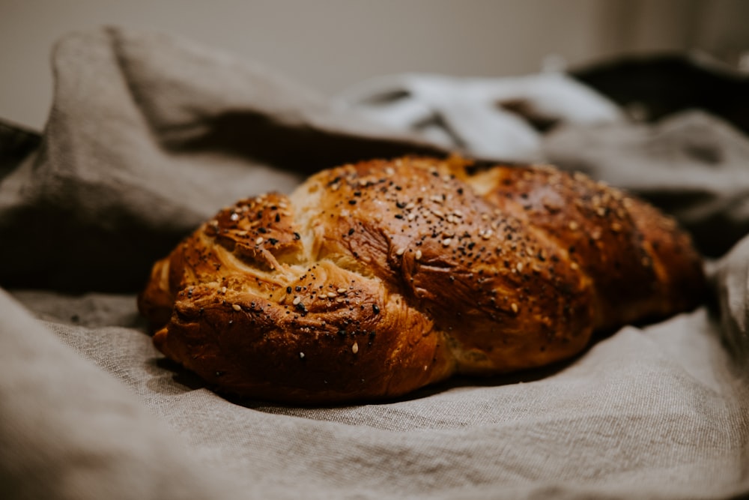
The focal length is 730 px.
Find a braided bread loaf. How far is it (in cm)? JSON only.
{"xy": [413, 279], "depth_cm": 33.5}
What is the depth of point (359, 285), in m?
0.328
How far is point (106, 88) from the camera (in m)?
0.393
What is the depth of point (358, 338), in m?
0.319
